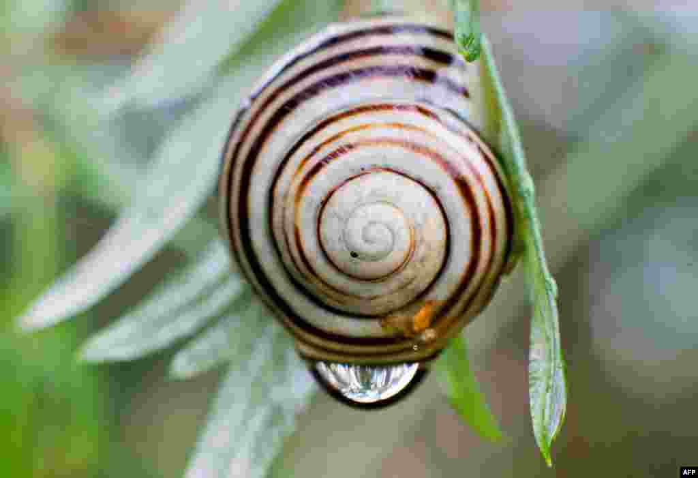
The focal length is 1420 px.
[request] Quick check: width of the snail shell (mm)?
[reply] Probably around 21 millimetres.
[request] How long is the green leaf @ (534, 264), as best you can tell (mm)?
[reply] 24 millimetres or so.
